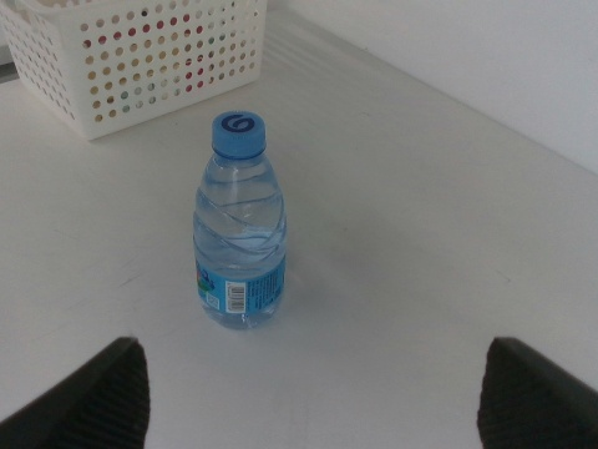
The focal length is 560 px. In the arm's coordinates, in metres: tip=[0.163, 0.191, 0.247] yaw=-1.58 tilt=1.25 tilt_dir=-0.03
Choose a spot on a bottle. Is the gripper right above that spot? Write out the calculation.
Bottle: at (242, 225)
Spot straight below the gripper: below the picture
Offset right in the picture ≈ -0.028 m
Offset up in the picture ≈ 0.199 m
Picture right, in the arm's axes = (cos(yaw), sin(yaw)) = (cos(-1.58), sin(-1.58)) = (-0.009, -1.000)
Picture up, in the arm's axes = (-sin(yaw), cos(yaw)) = (1.000, -0.009)
Move = offset right × picture right + offset up × picture up = -0.028 × (-0.009, -1.000) + 0.199 × (1.000, -0.009) = (0.199, 0.026) m
Goal = tip + move = (0.163, 0.191) + (0.199, 0.026) = (0.362, 0.217) m
Length of the move = √(0.199² + 0.026²) = 0.201 m
Lined up (within 0.02 m)? 0.201 ≥ 0.02, so no
